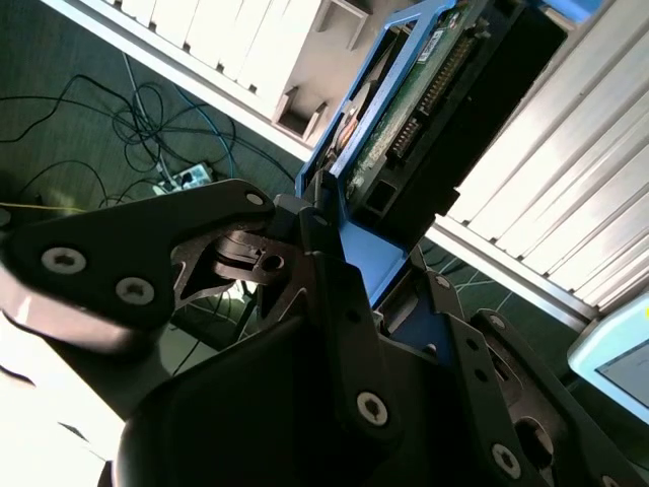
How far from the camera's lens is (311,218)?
4.63 inches

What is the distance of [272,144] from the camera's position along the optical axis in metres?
1.352

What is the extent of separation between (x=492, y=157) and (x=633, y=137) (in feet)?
0.427

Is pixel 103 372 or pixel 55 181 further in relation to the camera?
pixel 55 181

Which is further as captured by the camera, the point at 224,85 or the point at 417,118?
the point at 224,85

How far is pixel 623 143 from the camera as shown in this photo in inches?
15.44

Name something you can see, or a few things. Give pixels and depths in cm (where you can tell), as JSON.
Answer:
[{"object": "table", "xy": [568, 172], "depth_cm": 41.5}, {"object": "dark floor", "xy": [61, 61], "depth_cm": 132.7}, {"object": "power strip", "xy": [188, 180]}, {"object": "disk", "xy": [411, 107], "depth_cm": 12.6}]

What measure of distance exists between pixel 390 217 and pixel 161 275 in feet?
0.267

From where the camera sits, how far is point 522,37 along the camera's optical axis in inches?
4.35

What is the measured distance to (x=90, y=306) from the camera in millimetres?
63

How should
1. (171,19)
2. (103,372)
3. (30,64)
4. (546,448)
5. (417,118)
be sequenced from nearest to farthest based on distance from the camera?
(103,372) → (546,448) → (417,118) → (171,19) → (30,64)

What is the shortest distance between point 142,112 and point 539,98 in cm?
132.4

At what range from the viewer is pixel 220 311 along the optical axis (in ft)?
5.700

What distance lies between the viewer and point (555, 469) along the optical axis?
90mm

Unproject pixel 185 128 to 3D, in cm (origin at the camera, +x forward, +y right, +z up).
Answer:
(137.4, -47.5, 38.9)

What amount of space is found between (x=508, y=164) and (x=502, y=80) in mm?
340

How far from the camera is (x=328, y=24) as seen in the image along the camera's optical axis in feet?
1.209

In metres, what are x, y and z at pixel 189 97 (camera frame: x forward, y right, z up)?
(1.320, -0.443, 0.475)
